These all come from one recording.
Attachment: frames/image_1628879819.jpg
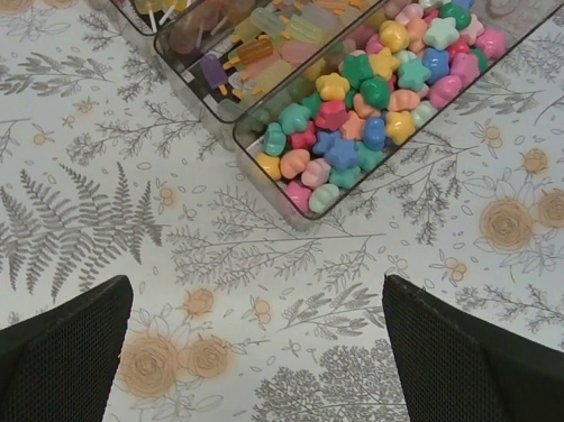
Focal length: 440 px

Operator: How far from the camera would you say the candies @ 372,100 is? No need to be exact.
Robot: 31cm or so.
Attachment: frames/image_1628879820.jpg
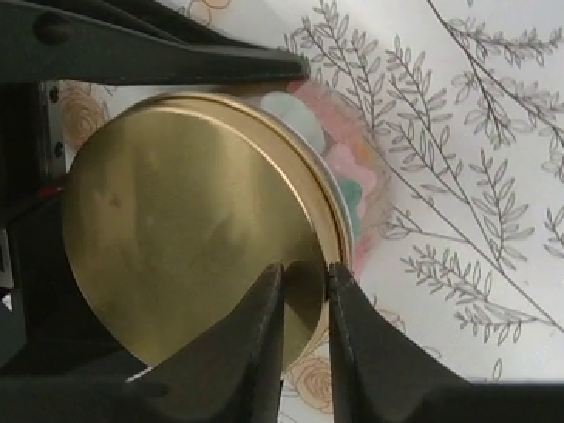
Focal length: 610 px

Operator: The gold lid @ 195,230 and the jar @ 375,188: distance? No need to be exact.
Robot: 7cm or so.
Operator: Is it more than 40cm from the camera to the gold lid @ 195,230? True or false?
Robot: false
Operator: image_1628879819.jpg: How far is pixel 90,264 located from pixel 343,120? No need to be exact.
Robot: About 21cm.
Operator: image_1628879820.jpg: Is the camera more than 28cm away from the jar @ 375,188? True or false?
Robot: false
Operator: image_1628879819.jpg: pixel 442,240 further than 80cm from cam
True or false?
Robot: false
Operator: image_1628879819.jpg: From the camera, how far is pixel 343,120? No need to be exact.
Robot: I'd estimate 32cm.
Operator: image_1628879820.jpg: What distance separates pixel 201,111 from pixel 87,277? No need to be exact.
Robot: That's roughly 7cm.
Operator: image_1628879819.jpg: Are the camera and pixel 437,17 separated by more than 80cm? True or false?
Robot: false
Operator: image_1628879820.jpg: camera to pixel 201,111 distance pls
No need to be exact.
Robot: Its depth is about 15cm.
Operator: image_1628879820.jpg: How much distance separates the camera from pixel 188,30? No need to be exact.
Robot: The depth is 20cm.
